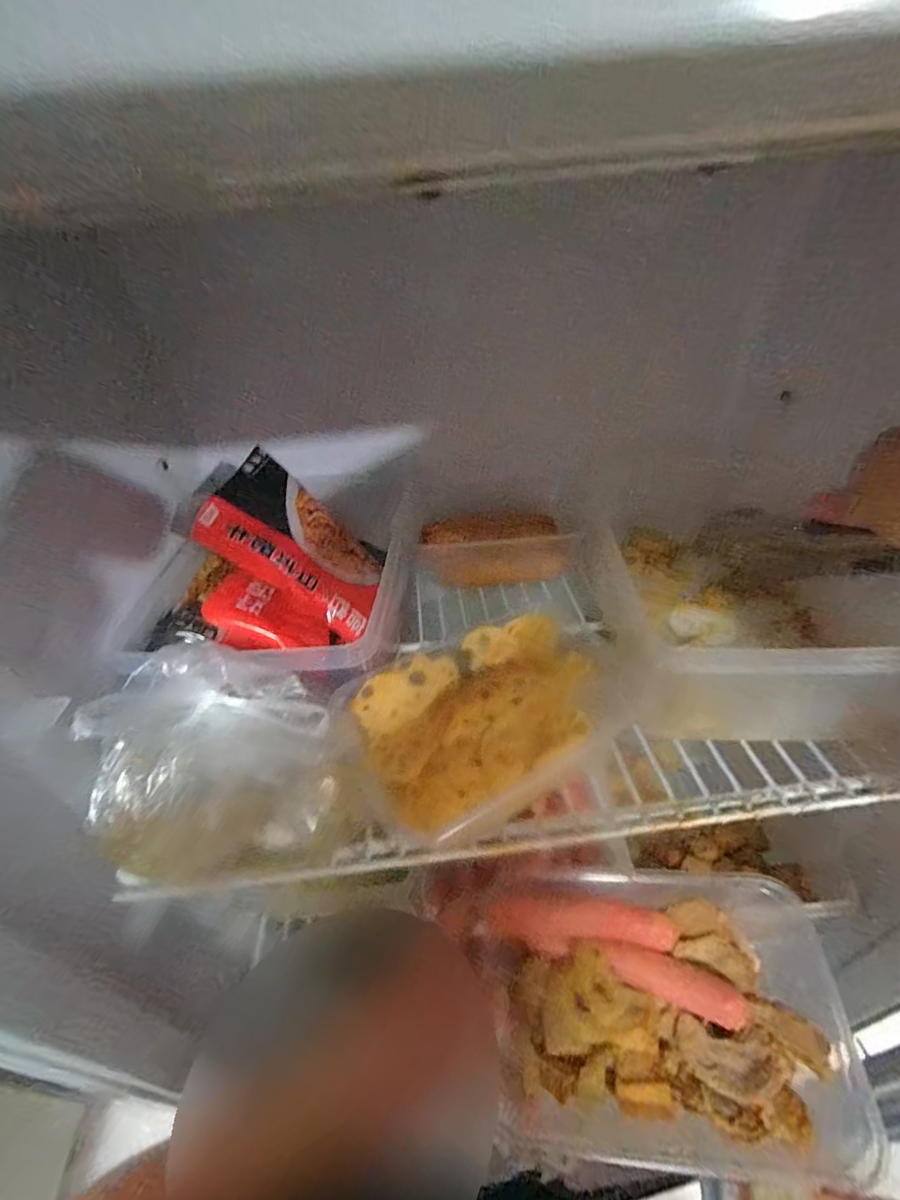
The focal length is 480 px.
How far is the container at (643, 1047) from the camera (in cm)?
26.1
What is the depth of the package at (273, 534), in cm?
36.8
